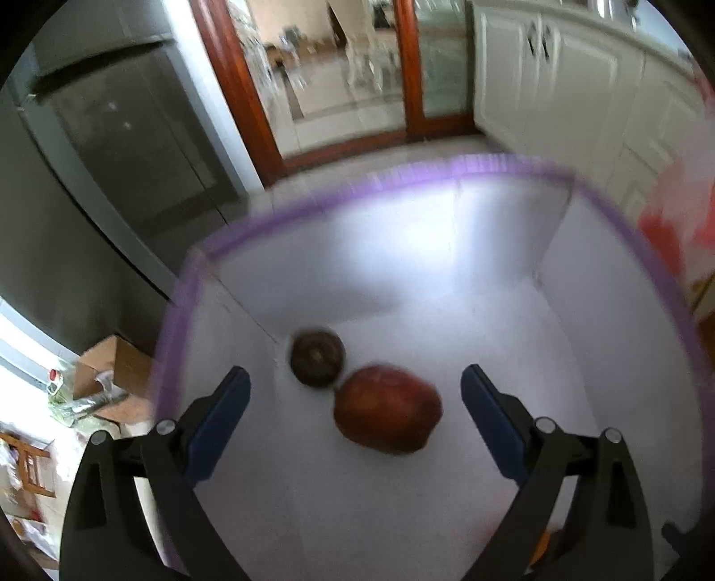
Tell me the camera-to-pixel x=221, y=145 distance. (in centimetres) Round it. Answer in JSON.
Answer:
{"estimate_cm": 99}
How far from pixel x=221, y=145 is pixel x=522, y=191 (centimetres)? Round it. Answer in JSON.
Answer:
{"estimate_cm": 125}
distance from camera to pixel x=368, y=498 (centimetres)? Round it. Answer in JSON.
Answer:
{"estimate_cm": 15}
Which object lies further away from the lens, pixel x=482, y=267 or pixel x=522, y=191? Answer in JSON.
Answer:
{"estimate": "pixel x=482, y=267"}
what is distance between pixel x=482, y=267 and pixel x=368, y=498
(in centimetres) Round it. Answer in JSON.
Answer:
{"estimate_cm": 20}
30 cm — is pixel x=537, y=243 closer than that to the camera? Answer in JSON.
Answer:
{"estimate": true}
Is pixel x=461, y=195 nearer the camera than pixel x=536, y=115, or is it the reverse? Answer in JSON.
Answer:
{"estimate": "pixel x=461, y=195"}
